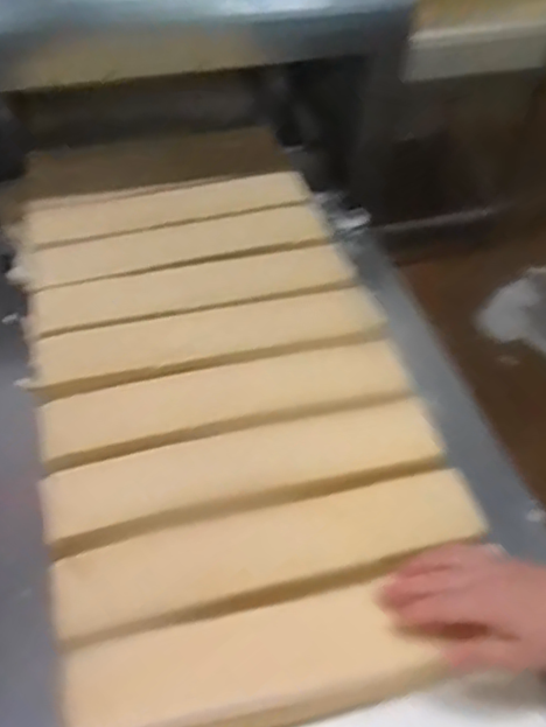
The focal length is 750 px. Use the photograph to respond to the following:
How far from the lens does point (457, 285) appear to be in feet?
7.853

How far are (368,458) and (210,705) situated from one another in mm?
265

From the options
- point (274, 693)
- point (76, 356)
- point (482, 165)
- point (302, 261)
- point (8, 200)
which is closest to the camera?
point (274, 693)

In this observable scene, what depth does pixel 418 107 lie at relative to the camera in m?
2.222

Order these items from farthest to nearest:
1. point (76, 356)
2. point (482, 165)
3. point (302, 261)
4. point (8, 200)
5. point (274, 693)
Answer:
1. point (482, 165)
2. point (8, 200)
3. point (302, 261)
4. point (76, 356)
5. point (274, 693)

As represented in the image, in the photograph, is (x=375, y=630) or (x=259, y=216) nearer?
(x=375, y=630)

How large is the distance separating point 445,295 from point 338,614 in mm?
1915

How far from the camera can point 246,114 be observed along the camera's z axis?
1213mm

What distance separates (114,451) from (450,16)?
1.686 meters

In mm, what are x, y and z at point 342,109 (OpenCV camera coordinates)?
(113, -415, 1225)

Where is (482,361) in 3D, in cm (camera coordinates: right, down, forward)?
(64.1, -0.7, 227.6)

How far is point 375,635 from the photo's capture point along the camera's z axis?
23.33 inches

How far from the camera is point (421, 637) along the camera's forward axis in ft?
1.910

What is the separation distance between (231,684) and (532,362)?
6.107 feet

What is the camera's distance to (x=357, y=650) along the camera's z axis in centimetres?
58.9

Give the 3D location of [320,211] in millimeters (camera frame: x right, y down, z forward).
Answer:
(66, -212, 1046)

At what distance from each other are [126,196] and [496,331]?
146.8cm

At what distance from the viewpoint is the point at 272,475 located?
0.727 metres

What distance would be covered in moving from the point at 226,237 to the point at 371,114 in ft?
0.968

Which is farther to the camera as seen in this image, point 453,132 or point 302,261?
point 453,132

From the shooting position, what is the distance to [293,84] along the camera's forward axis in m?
1.195

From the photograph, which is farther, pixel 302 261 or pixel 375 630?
pixel 302 261

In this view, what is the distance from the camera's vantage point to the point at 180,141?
47.07 inches
